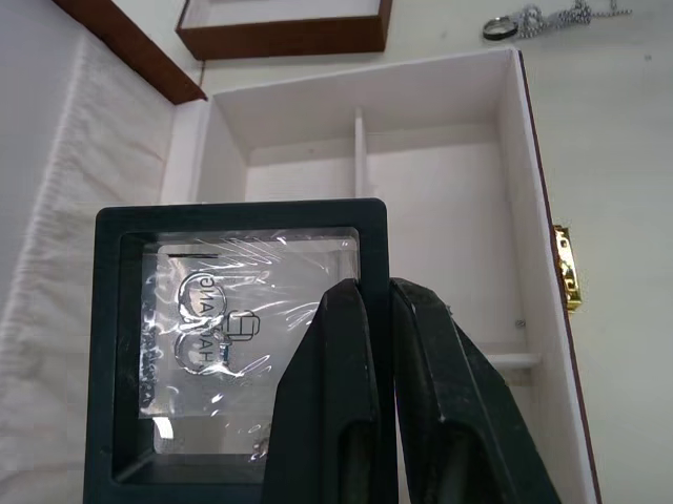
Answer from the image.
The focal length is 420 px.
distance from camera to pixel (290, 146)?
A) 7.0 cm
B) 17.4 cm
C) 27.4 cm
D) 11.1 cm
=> C
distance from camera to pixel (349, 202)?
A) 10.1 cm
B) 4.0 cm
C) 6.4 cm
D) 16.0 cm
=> A
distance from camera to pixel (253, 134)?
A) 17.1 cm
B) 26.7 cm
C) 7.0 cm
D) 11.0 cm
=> B
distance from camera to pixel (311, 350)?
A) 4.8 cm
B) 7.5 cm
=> B
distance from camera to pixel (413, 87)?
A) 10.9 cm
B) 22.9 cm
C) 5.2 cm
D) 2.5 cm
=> B
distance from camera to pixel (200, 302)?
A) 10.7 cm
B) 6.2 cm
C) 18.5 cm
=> A
